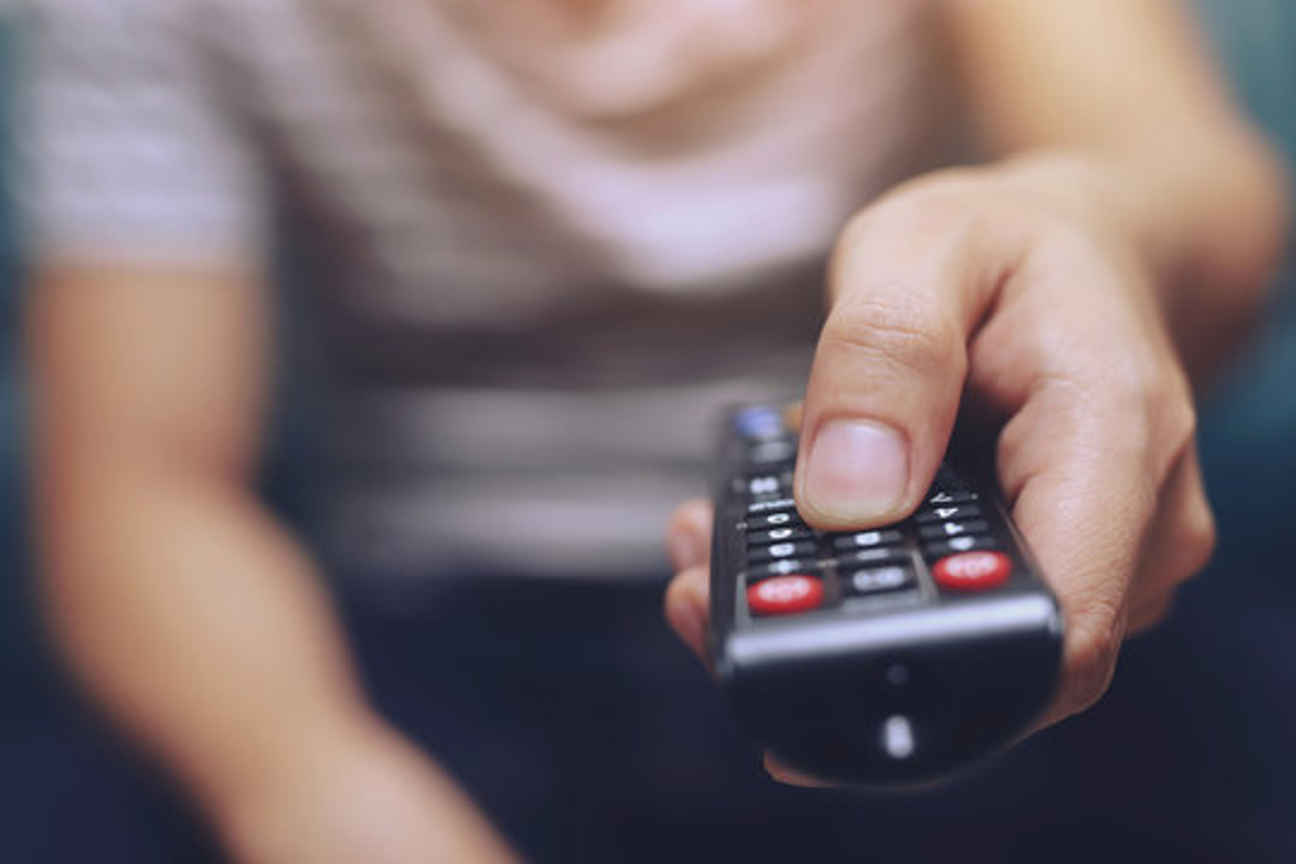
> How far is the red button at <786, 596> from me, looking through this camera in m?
0.27 meters
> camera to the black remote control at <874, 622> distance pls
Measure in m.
0.26 meters
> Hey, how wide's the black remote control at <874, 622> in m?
0.05 meters
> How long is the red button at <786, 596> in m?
0.01 meters
